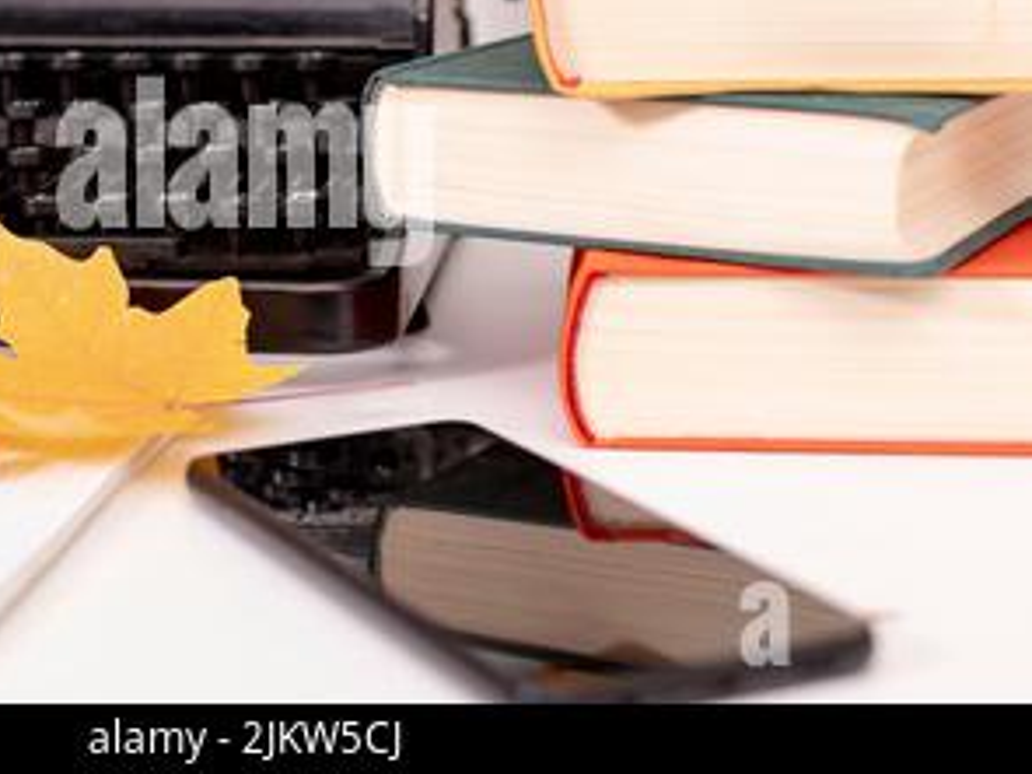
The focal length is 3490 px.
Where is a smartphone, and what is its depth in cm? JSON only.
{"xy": [533, 572], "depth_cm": 76.8}
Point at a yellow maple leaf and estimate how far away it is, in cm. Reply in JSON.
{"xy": [43, 362], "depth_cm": 87.0}
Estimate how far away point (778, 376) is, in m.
0.864
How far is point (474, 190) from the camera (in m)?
0.889
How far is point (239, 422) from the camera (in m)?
0.897
